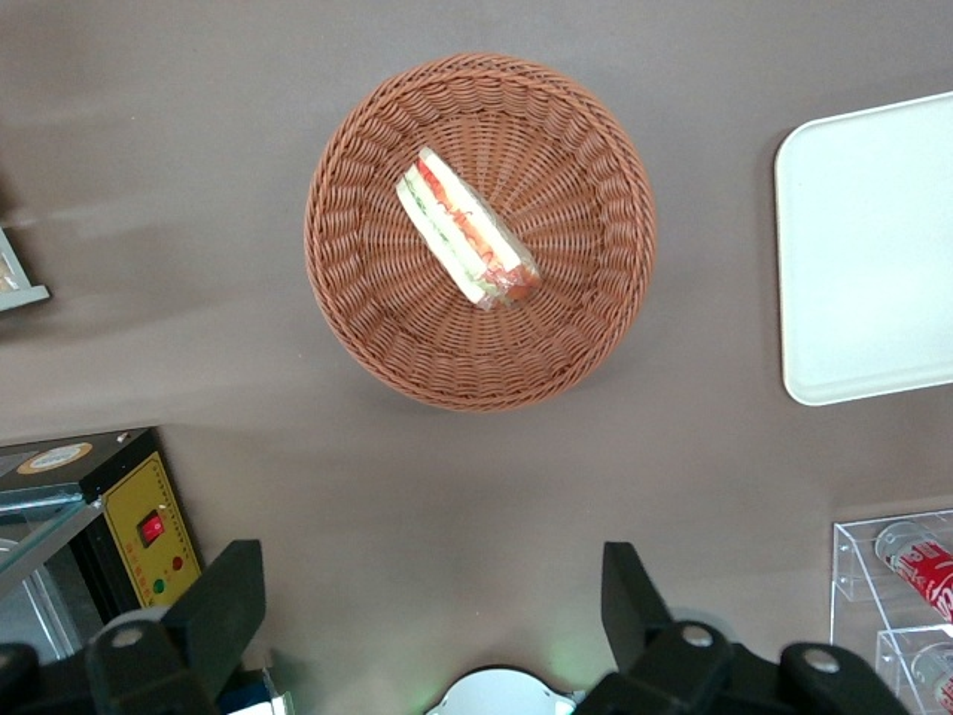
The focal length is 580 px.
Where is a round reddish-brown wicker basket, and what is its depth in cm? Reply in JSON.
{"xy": [358, 300], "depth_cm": 52.5}
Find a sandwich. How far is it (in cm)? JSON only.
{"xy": [463, 233], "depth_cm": 43.5}
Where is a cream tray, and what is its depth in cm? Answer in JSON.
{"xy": [871, 253], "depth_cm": 52.9}
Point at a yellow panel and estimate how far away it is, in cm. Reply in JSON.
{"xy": [142, 522], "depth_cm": 56.1}
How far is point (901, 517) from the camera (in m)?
0.61
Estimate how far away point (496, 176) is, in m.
0.50
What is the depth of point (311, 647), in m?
0.69
